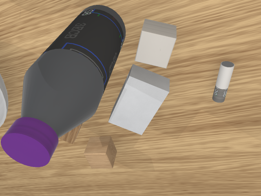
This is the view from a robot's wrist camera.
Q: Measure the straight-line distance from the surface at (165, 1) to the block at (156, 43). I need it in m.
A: 0.047 meters
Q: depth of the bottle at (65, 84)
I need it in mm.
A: 151 millimeters
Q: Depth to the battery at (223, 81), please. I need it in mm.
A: 273 millimeters
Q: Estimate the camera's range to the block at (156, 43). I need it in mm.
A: 234 millimeters
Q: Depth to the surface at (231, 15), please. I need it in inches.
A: 9.5 inches
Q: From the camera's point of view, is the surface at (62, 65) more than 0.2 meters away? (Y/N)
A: N
